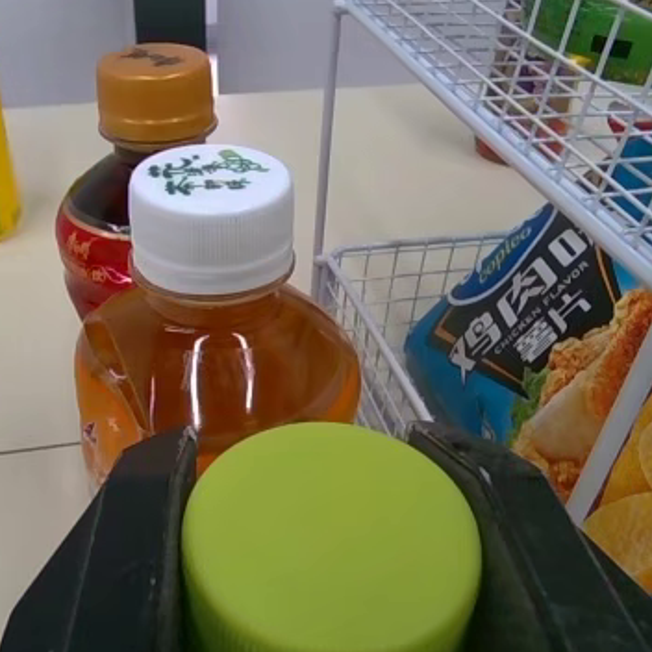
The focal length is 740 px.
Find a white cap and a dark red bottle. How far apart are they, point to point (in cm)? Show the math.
White cap: at (208, 206), depth ≈ 12.6 cm
Dark red bottle: at (154, 86), depth ≈ 18.8 cm
Gap in the image plane ≈ 4.9 cm
Depth gap = 18.8 − 12.6 = 6.2 cm
Straight-line distance = √(gap in the image plane² + depth gap²) = √(4.9² + 6.2²) = 7.9 cm
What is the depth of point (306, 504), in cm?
7.6
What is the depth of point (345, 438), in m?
0.084
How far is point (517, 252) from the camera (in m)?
0.261
